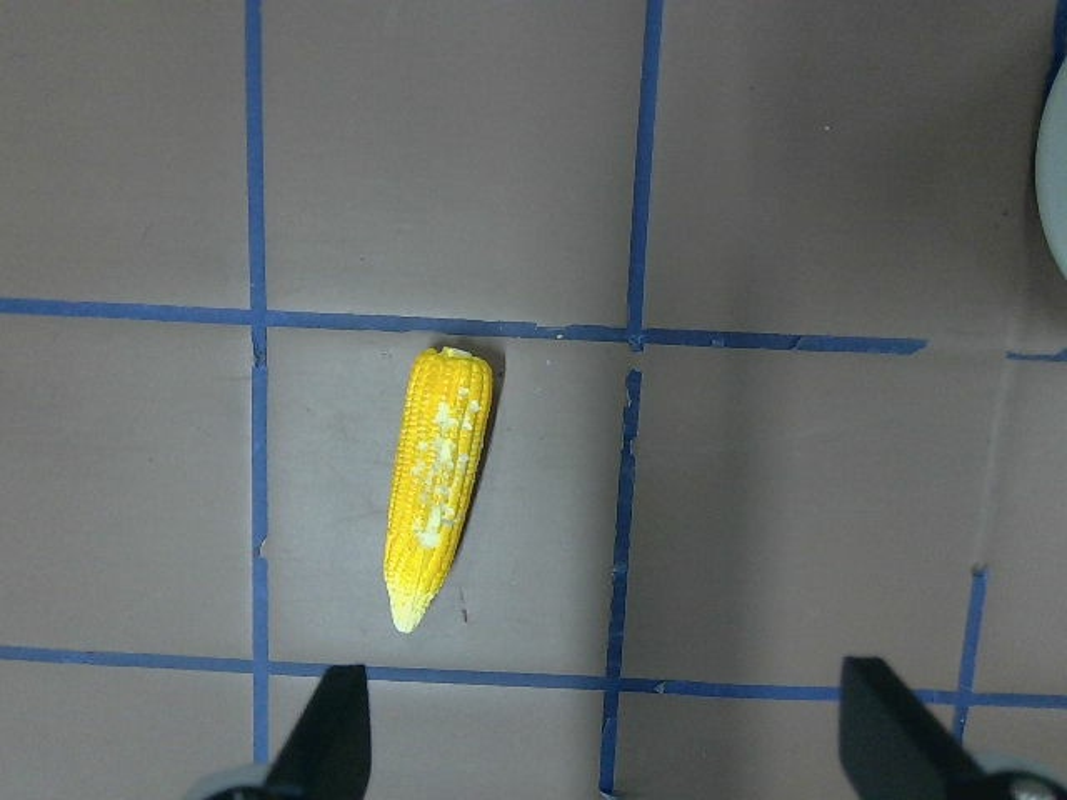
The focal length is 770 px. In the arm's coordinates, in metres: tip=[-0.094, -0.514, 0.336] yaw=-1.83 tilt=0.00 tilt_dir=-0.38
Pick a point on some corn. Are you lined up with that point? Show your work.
Corn: pixel (450, 384)
Going straight down, the gripper lands at: (561, 433)
Gap right in the image ≈ -0.065 m
Gap up in the image ≈ 0.037 m
Image right, in the arm's axes = (cos(yaw), sin(yaw)) = (cos(-1.83), sin(-1.83)) = (-0.256, -0.967)
Image up, in the arm's axes = (-sin(yaw), cos(yaw)) = (0.967, -0.256)
Move = gap right * image right + gap up * image up = -0.065 * (-0.256, -0.967) + 0.037 * (0.967, -0.256) = (0.052, 0.053) m
Target = tip + move = (-0.094, -0.514) + (0.052, 0.053) = (-0.042, -0.461) m
Distance to move = sqrt(0.052^2 + 0.053^2) = 0.074 m
Lined up (within 0.02 m)? 0.074 >= 0.02, so no
